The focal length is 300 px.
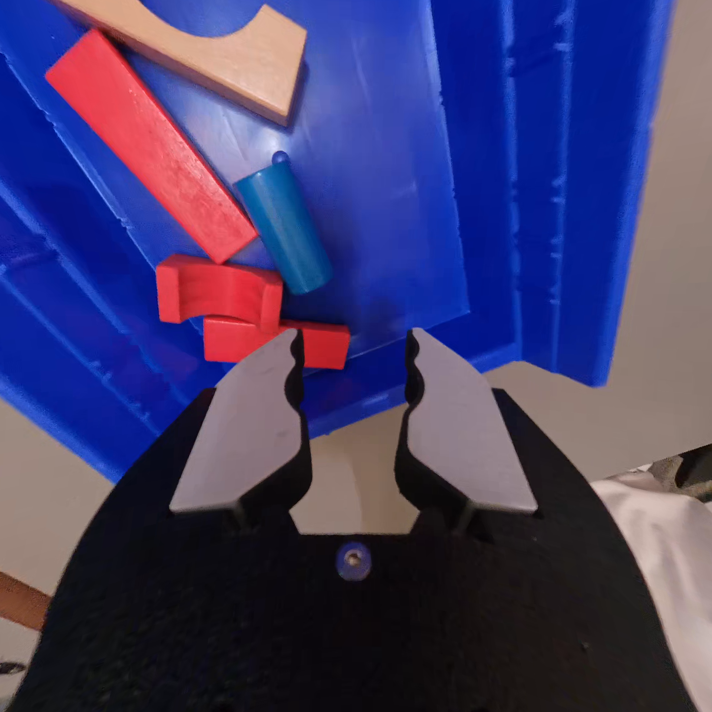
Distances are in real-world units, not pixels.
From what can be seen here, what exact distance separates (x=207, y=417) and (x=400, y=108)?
0.178 m

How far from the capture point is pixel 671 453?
39.2 centimetres

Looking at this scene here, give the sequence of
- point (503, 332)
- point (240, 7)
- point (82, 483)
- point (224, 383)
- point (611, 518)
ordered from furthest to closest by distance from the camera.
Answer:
point (82, 483) > point (503, 332) > point (240, 7) > point (224, 383) > point (611, 518)

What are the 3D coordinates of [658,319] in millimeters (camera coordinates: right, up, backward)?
(274, 33, -270)

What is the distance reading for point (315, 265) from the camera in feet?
0.531

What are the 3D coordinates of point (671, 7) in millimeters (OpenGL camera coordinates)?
(80, 89, -76)

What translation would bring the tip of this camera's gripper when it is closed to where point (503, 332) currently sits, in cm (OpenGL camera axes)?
(9.7, 0.5, -5.3)

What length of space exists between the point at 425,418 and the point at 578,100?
0.389ft

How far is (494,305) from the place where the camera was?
192mm

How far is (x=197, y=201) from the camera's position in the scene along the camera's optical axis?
0.148 meters

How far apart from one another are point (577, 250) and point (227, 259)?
16.9 cm

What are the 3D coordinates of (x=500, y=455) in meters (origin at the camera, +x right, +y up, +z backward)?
(0.034, -0.024, -0.071)

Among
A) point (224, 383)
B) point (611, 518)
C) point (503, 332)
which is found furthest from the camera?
point (503, 332)

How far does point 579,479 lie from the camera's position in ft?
0.216

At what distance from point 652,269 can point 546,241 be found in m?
0.187

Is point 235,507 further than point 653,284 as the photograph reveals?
No

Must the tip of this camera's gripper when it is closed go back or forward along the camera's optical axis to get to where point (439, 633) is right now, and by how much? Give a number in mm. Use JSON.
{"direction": "back", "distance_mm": 102}

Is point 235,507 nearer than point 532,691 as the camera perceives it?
No

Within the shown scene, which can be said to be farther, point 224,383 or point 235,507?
point 224,383

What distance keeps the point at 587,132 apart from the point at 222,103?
15.6 cm

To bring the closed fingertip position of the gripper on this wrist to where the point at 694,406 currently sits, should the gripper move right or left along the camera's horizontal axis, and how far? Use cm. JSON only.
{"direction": "right", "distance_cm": 39.4}

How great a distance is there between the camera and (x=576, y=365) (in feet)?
0.494

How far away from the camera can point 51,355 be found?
0.106 m

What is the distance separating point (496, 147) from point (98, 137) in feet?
0.614

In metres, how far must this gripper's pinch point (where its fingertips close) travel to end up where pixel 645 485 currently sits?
0.598

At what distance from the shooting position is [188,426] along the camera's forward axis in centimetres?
7.8

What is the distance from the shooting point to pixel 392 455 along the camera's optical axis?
297 millimetres
